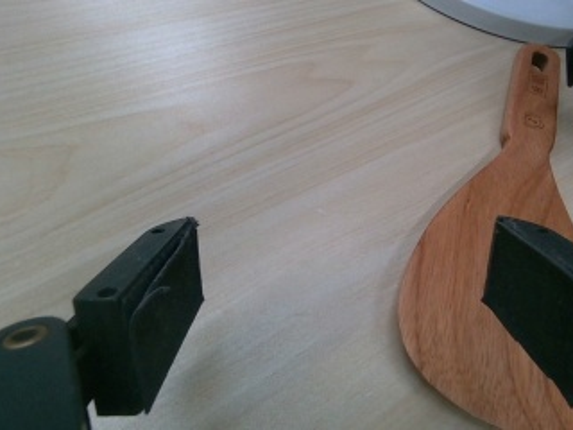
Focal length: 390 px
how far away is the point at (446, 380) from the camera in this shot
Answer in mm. That's 120 millimeters.
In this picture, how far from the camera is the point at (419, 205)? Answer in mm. 164 millimeters from the camera.
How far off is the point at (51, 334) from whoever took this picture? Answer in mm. That's 63 millimeters.
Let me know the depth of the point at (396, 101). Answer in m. About 0.198 meters.
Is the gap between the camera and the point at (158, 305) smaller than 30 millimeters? no
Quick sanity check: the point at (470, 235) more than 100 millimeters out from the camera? yes
